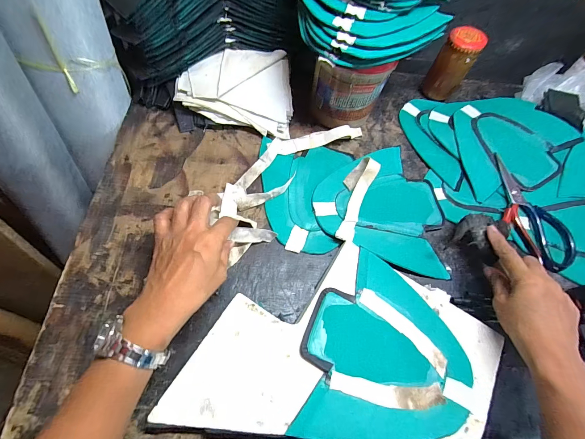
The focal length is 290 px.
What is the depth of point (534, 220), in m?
0.432
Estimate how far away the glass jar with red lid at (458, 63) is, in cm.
52.4
